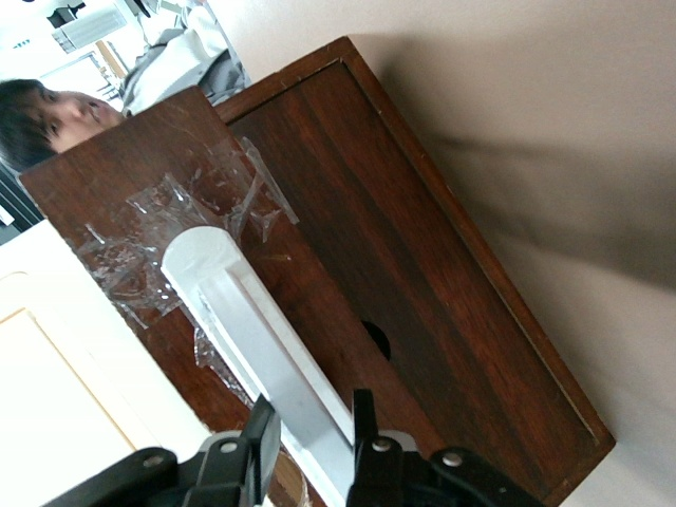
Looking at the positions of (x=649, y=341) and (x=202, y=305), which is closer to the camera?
(x=202, y=305)

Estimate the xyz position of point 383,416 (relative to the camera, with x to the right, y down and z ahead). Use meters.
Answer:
(0.020, 0.074, 0.192)

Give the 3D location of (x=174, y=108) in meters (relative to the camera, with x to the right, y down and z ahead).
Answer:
(-0.074, -0.067, 0.182)

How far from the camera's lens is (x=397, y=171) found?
279mm

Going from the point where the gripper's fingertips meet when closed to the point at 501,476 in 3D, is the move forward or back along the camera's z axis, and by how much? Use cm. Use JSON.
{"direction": "back", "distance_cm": 6.2}

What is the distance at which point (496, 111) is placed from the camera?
212 millimetres

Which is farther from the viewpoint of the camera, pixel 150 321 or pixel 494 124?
pixel 494 124

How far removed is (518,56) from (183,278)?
171mm

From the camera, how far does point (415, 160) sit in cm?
28.2

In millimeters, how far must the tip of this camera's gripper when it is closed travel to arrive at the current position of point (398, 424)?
57

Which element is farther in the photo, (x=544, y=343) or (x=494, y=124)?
(x=544, y=343)

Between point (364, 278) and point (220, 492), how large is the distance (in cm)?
18.9

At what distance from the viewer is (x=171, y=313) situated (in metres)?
0.173

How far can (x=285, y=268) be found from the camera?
0.608ft

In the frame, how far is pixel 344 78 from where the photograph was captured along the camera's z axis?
27.0 cm

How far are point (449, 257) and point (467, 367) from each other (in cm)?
7.7

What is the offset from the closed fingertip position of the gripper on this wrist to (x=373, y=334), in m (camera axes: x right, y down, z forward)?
(0.033, -0.004, 0.102)

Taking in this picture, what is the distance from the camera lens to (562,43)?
16.1 centimetres

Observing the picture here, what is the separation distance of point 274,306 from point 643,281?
6.99 inches

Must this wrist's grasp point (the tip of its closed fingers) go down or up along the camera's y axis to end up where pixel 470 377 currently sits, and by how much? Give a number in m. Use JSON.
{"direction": "down", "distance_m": 0.030}

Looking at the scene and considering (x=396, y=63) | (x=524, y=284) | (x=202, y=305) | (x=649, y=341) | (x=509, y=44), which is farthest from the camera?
(x=524, y=284)

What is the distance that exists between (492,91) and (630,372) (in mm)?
188

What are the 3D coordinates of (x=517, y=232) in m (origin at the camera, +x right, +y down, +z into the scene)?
(0.113, -0.017, 0.261)

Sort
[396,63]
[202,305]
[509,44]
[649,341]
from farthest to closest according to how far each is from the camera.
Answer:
[396,63], [649,341], [509,44], [202,305]

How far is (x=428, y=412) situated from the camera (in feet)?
0.901

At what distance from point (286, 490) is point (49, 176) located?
17.5cm

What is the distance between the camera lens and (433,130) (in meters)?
0.271
